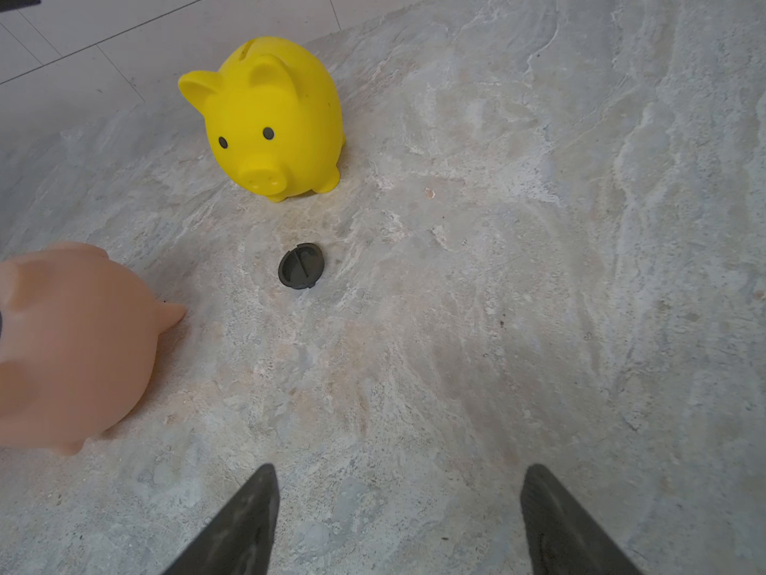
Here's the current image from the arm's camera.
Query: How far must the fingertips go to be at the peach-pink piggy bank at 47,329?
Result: 21.6 centimeters
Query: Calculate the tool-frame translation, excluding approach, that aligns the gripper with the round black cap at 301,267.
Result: Left by 7.7 centimeters, down by 2.8 centimeters
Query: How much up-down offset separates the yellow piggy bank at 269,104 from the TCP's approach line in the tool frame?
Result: Up by 7.7 centimeters
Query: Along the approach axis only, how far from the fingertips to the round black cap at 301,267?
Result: 18.4 centimeters
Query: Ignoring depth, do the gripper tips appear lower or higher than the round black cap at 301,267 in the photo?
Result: Lower
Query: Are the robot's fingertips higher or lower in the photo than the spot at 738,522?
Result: Higher
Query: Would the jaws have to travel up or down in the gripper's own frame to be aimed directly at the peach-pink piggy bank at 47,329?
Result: Down
